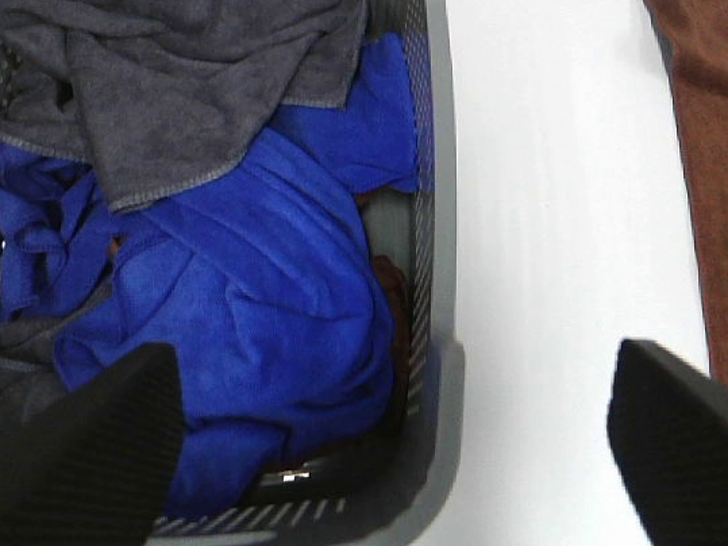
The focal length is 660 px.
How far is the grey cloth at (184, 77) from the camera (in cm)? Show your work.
Physical size ≈ 21.1 cm
Opposite edges: (11, 102), (358, 53)
Size in pixels = √((358 - 11)² + (102 - 53)²) = 350 px
Depth = focal length × physical size / size in pixels = 660 × 21.1 / 350 = 39.8 cm
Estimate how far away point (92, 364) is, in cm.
36.8
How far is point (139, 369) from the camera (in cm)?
10.3
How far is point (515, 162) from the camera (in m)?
0.50
